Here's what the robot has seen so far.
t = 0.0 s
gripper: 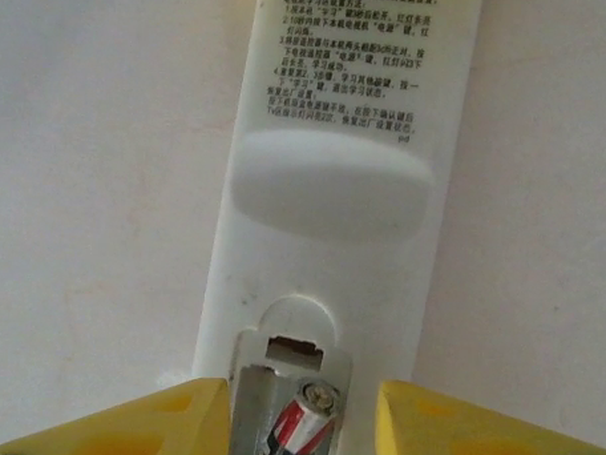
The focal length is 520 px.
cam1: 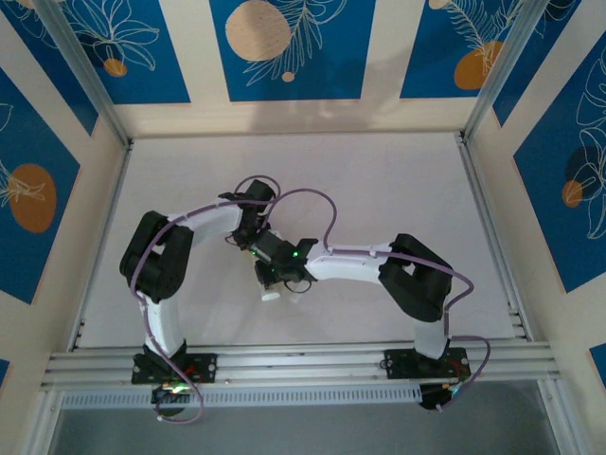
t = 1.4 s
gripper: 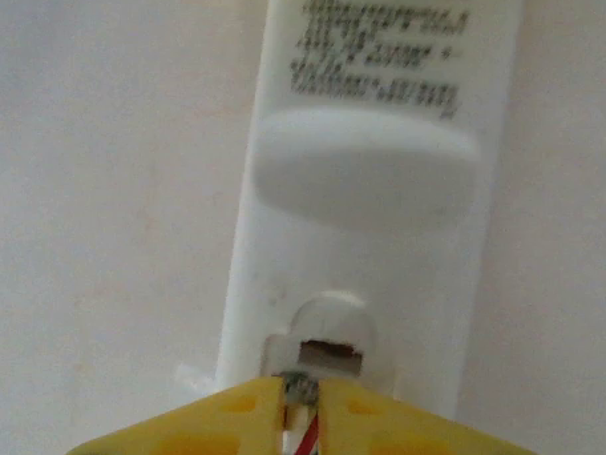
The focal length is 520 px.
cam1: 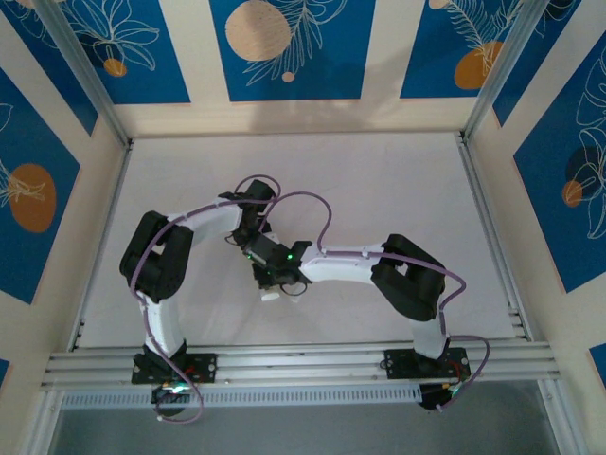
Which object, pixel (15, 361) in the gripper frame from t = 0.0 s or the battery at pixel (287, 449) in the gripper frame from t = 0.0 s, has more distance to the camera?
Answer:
Pixel (15, 361) in the gripper frame from t = 0.0 s
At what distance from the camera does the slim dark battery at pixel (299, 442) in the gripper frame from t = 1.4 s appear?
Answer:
Approx. 0.096 meters
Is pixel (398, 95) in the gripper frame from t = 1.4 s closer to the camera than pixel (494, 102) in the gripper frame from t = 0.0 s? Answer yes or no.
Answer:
Yes
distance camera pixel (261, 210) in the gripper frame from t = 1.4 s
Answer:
Approx. 0.101 meters
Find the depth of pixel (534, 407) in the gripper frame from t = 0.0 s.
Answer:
Approx. 0.116 meters
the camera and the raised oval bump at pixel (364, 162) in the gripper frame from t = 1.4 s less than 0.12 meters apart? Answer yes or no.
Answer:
Yes
